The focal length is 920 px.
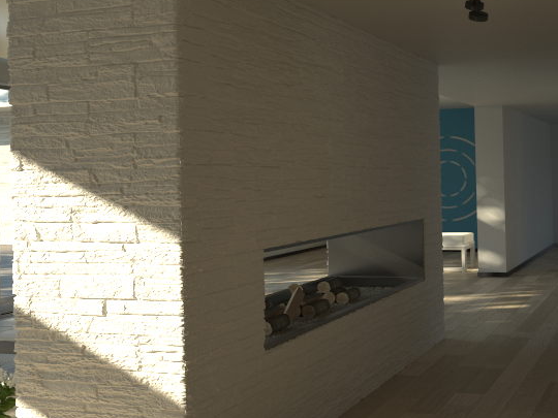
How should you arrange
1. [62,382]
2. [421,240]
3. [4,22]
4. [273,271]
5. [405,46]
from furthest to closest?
[273,271] > [4,22] > [421,240] > [405,46] > [62,382]

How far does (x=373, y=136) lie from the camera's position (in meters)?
5.04

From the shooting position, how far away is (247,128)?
11.6 feet

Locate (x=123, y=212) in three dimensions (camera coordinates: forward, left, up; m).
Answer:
(3.17, 0.53, -0.01)

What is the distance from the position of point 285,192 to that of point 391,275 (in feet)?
7.91

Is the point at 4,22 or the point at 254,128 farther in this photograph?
the point at 4,22

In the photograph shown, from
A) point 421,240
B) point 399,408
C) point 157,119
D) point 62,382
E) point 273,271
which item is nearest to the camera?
point 157,119

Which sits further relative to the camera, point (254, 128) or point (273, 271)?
point (273, 271)

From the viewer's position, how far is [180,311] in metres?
3.09

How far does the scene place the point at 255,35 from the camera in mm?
3625

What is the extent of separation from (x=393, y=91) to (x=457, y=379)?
1.71 metres

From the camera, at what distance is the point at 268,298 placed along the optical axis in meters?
5.29

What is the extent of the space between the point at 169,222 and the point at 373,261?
3.27m

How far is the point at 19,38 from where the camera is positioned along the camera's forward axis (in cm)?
332

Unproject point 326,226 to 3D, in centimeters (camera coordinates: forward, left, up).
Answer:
(433, -22, -8)

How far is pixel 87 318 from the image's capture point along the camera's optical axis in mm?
3241

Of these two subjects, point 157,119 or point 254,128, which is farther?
point 254,128

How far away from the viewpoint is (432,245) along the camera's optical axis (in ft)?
20.5

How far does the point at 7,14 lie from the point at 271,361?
225 inches

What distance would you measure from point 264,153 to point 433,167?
9.35 feet

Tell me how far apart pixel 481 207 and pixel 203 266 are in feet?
24.9

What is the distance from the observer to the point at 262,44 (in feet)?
12.1

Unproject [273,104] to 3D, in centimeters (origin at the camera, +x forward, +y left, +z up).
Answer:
(378, 2, 43)
